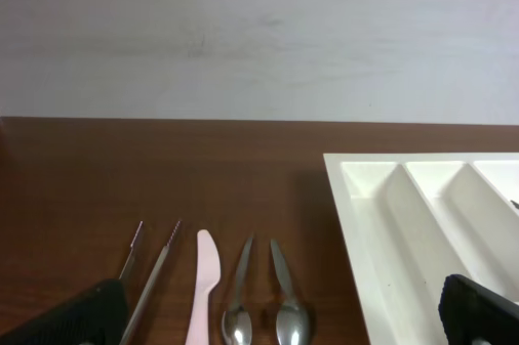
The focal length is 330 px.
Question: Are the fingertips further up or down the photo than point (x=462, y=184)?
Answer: down

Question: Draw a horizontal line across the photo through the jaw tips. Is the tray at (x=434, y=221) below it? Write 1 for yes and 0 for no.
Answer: 0

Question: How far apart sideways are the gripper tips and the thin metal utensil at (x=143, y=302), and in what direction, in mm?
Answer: left 122mm

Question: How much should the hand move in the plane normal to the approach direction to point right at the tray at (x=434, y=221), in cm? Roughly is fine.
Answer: right 14cm, down 10cm

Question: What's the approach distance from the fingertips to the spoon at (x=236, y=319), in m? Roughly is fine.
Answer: around 0.11m

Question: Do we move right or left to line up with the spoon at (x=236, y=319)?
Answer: left

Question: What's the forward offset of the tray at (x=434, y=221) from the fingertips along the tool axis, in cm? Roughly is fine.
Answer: around 19cm

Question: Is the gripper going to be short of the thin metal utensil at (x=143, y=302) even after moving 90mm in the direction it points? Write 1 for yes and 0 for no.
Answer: 1

